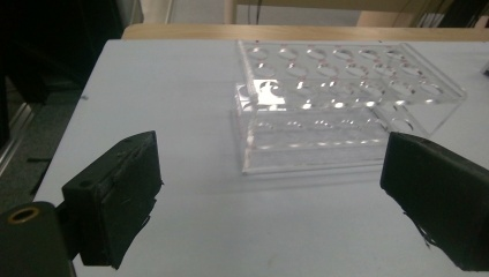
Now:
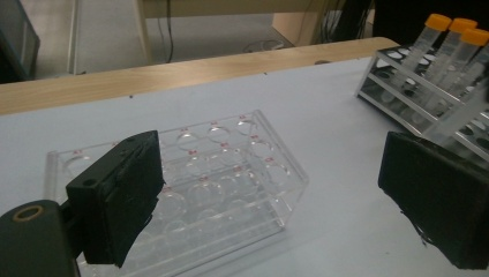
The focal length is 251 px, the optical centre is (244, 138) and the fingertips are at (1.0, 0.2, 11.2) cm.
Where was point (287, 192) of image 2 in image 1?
[435, 102]
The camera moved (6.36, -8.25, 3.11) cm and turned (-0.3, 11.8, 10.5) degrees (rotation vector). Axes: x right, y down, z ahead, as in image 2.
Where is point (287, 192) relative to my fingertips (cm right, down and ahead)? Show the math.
Match in image 1: (435, 102)
Lens distortion: small
With the camera's turn undone = (435, 102) rotated by (0.3, -11.8, -10.5) degrees = (356, 79)
Disparity in y = 79 - 192 = -113 px
Pixels from centre = 79 - 138 = -59 px
Depth = (focal length × move down - pixels from centre × move ahead) / disparity = (251 × (-8.25) - (-59) × 3.11) / (-113) = (-2070.75 - (-183.49)) / (-113) = -1887.26 / (-113) = 16.7 cm
Right of the camera = (x - centre x) × depth / focal length = (287 - 244) × 16.7 / 251 = 2.9 cm
Down from the camera = (y - centre y) × depth / focal length = (192 - 138) × 16.7 / 251 = 3.6 cm
Offset = (right, down, depth) - fingertips = (2.9, 3.6, 16.7) - (1.0, 0.2, 11.2) = (1.9, 3.4, 5.5) cm
Between the fingers? no
